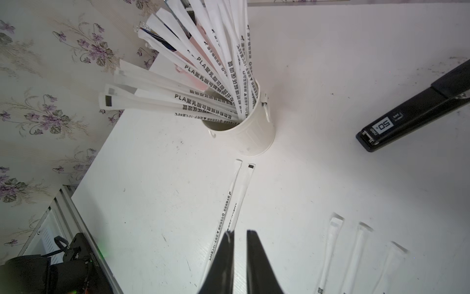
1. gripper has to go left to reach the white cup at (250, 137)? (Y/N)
N.
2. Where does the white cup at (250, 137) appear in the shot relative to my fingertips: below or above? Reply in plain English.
The white cup at (250, 137) appears above the fingertips in the shot.
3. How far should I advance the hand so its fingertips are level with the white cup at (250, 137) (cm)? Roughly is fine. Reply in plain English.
Looking down the gripper's axis, the fingertips are behind the white cup at (250, 137) by 16 centimetres.
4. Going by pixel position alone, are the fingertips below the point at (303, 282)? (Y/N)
N.
